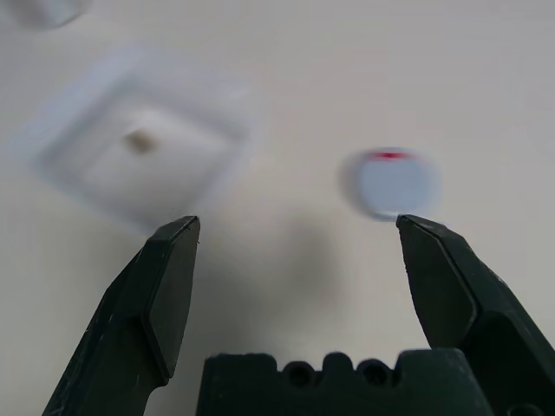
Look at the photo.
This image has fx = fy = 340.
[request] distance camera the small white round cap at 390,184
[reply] roughly 21.0 cm
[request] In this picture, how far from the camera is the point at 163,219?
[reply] roughly 20.5 cm
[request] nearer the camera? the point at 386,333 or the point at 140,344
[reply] the point at 140,344
